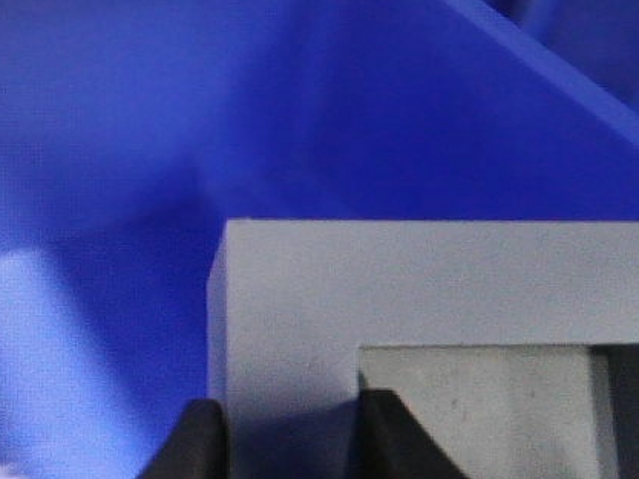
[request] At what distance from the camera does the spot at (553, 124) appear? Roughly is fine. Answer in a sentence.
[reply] It's about 35 cm away.
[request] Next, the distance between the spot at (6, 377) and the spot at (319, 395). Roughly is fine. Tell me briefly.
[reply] Roughly 32 cm in a straight line.
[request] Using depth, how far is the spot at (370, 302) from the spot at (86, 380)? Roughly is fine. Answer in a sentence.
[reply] They're about 31 cm apart.
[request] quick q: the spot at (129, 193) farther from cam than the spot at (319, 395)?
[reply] yes
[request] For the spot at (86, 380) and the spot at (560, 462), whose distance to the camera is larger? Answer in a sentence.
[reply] The spot at (86, 380) is the farther one.
